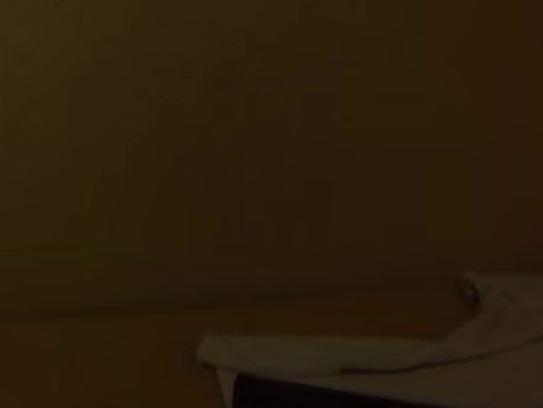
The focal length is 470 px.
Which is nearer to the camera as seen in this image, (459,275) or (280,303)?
(280,303)

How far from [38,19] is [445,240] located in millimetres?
622

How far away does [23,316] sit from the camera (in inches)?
20.67

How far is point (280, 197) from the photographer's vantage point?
1.932ft

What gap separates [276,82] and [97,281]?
0.338 metres

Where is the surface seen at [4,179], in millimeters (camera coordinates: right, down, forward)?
(-320, -37, 499)

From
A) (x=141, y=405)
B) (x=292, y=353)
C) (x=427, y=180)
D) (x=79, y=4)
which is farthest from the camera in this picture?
(x=427, y=180)

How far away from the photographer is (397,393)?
1.139ft

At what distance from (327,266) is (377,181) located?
0.131 m

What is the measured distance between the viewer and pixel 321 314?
1.699 ft

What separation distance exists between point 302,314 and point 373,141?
24.8 cm

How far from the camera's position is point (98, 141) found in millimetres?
525

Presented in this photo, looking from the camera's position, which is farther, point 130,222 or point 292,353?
point 130,222

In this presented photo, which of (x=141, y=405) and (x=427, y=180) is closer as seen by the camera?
(x=141, y=405)

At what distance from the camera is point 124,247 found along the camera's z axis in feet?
1.797

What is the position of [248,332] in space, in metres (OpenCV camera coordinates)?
(-0.020, 0.131, 0.468)

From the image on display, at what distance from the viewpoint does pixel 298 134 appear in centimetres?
58.6

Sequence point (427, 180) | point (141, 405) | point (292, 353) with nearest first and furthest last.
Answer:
point (141, 405) → point (292, 353) → point (427, 180)

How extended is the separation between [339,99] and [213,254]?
0.849 ft

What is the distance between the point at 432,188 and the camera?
0.643 m

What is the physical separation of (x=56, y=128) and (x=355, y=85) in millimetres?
385

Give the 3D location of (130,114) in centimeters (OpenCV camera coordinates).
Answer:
(-16.2, -10.9, 53.1)

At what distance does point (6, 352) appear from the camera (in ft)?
1.285
